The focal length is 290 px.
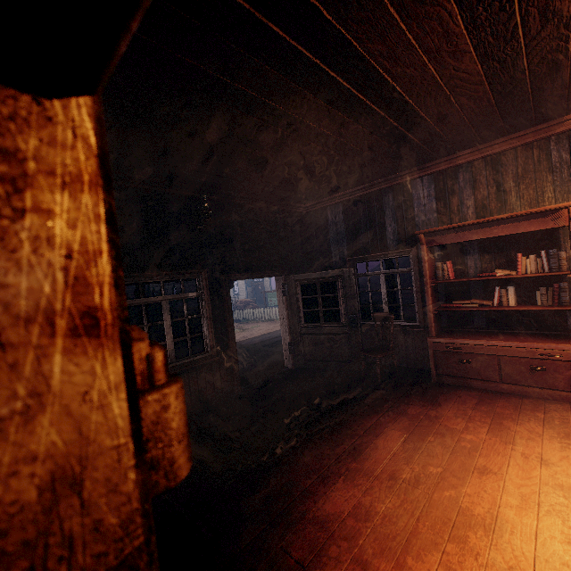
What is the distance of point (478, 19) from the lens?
7.34 ft

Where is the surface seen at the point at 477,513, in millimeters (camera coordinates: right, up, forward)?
(1585, -1879, 2354)

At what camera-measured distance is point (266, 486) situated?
2934 mm

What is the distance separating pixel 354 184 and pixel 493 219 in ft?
8.95

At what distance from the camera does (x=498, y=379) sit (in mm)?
4422

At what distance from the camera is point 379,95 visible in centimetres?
309

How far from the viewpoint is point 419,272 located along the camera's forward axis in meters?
5.66

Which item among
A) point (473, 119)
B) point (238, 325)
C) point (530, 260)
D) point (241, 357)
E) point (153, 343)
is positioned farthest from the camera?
point (238, 325)

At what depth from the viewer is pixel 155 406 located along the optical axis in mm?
270

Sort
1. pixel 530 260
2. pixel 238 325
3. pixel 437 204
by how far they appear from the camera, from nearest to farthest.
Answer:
pixel 530 260 → pixel 437 204 → pixel 238 325

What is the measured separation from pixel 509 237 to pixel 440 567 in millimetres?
4623

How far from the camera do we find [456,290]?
5.25m

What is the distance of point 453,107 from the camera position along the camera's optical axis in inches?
137

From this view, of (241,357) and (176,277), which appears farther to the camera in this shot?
(241,357)

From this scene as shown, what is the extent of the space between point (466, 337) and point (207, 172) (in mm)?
5043

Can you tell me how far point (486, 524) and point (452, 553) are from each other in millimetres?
433

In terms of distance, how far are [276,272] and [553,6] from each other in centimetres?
516

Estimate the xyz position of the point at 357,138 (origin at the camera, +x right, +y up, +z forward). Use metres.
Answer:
(1.01, 2.07, 4.02)

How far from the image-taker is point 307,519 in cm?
247

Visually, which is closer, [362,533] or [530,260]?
[362,533]

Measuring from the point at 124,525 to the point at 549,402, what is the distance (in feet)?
18.0

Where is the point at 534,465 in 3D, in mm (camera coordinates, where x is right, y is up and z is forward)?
(2458, -1772, 2814)

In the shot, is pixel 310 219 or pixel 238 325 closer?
pixel 310 219
